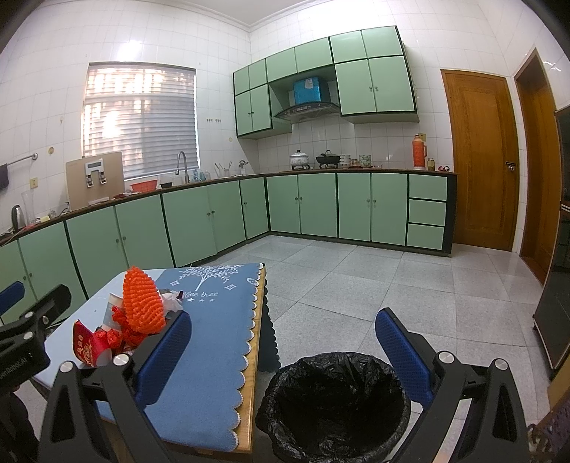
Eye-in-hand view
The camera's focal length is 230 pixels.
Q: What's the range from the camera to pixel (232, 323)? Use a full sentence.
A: From where the picture was taken, pixel (232, 323) is about 0.42 m away.
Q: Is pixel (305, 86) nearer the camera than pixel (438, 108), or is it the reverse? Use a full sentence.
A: In this photo, of pixel (305, 86) and pixel (438, 108), the one closer to the camera is pixel (438, 108).
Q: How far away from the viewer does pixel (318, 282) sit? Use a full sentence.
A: In this image, the depth of pixel (318, 282) is roughly 1.62 m.
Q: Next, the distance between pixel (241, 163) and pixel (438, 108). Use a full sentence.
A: Pixel (241, 163) and pixel (438, 108) are 2.67 m apart.
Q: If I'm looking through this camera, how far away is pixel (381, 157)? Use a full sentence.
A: The camera depth at pixel (381, 157) is 2.41 m.
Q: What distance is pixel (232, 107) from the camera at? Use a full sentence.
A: In camera coordinates, pixel (232, 107) has a depth of 2.90 m.
